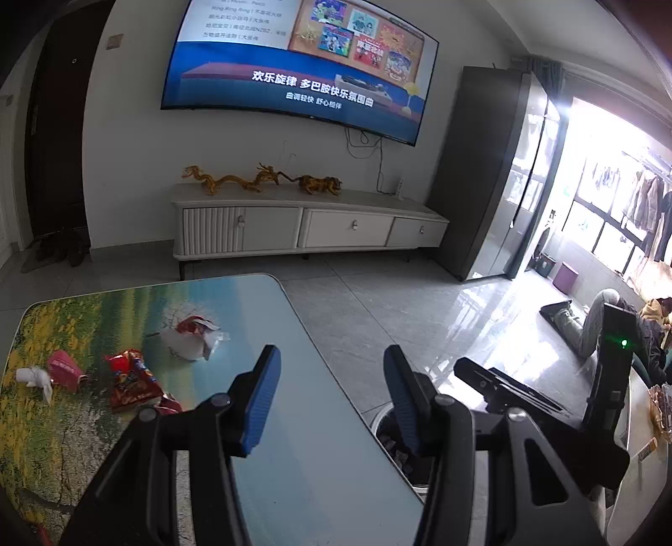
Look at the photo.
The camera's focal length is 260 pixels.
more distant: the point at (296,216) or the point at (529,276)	point at (529,276)
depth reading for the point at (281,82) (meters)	0.96
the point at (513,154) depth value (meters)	1.25
